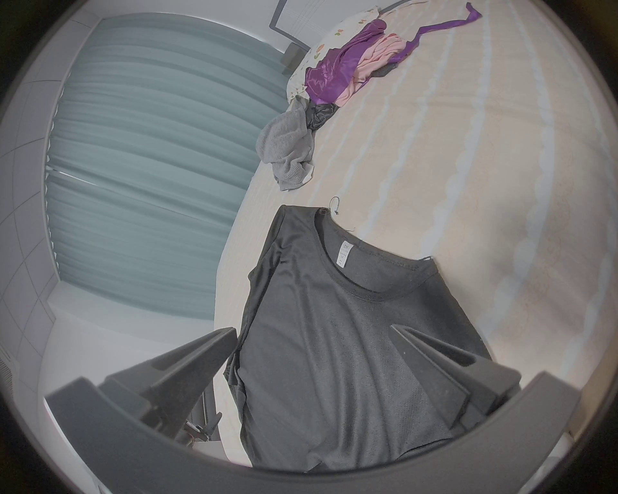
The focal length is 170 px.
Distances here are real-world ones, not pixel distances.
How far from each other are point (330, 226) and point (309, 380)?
0.723ft

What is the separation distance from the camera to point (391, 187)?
0.177m

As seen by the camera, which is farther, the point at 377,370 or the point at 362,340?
the point at 362,340

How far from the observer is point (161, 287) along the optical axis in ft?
5.359

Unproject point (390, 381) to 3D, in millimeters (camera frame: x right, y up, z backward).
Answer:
(72, -118, -112)

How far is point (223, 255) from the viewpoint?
49.60 inches

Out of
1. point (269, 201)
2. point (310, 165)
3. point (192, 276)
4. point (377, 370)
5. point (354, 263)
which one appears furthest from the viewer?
point (192, 276)

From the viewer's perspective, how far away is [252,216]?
28.59 inches

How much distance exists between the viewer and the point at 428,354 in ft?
0.179

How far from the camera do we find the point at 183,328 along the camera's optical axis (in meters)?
1.919

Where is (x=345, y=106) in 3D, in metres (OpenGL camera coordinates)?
(0.086, 0.328, -0.314)

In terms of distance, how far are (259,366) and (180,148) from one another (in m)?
1.634

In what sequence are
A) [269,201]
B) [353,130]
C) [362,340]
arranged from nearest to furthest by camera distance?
[362,340], [353,130], [269,201]

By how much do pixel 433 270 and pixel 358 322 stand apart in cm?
9.1

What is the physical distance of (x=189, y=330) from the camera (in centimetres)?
195.1

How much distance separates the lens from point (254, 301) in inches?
14.62

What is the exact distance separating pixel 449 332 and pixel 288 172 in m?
0.362

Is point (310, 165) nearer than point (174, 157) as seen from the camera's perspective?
Yes

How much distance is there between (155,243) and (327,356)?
201.5 cm

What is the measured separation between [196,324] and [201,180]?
6.807 ft

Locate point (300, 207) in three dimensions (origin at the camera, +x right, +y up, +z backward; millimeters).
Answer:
(-15, 76, -316)

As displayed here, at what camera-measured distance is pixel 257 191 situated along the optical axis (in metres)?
0.794

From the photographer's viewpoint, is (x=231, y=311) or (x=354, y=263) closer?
(x=354, y=263)
